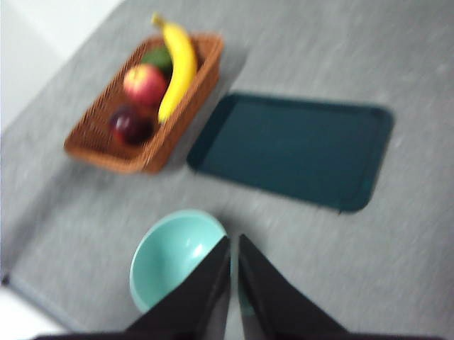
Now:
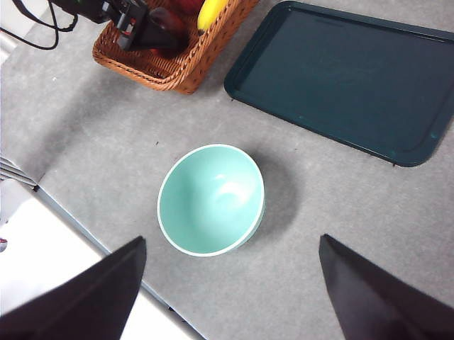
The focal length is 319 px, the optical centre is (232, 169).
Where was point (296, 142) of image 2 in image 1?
[256, 203]
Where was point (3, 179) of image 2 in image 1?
out of view
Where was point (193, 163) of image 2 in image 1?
[162, 233]
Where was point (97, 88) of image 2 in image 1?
[68, 177]
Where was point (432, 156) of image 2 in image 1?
[369, 202]
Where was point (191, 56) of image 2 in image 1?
[154, 142]
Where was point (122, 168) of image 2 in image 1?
[94, 250]
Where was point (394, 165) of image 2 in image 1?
[340, 213]
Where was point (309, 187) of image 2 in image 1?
[271, 242]
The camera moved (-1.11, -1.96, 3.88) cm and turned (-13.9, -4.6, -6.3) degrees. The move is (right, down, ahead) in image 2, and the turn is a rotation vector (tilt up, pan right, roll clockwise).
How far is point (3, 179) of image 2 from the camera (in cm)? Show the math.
In image 1: out of view, so can't triangulate
Depth by eye ≈ 55.4 cm
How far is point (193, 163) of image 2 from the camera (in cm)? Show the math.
In image 1: (162, 233)
Lens distortion: small
Corrected for the turn = (162, 233) rotated by (13.9, 4.6, 6.3) degrees = (187, 148)
Parallax in y = 148 − 163 = -15 px
Pixels from centre = 148 − 169 = -21 px
Depth = (focal length × move down − pixels from centre × move ahead) ÷ parallax = (319 × (-1.96) − (-21) × 3.88) ÷ (-15) = (-625.24 − (-81.48)) ÷ (-15) = -543.76 ÷ (-15) = 36.3 cm
